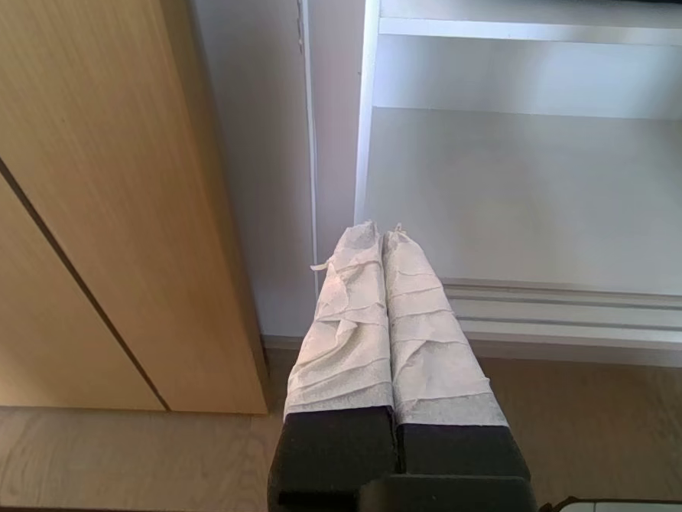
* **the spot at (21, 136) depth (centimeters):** 33.9
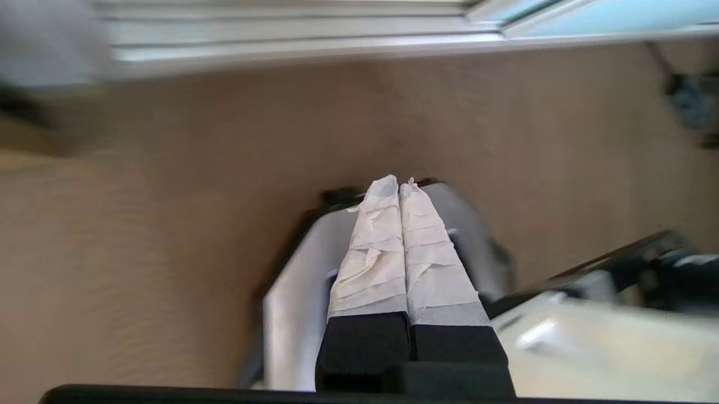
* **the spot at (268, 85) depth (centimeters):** 77.3
